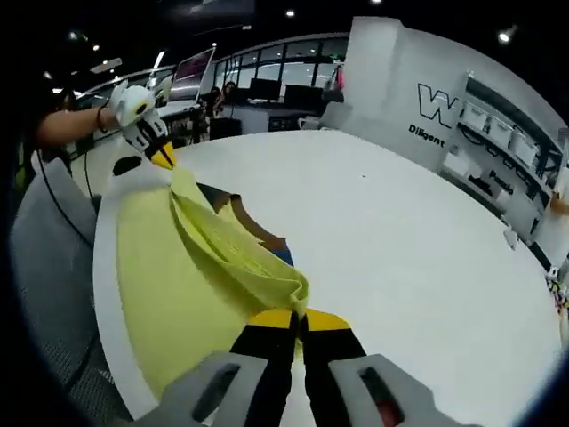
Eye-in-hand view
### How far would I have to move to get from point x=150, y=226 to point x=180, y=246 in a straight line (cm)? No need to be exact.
7 centimetres

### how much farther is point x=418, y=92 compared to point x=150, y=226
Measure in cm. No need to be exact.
139 centimetres

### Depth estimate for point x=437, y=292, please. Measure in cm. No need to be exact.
19 centimetres

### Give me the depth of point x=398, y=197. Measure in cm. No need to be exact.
40 centimetres

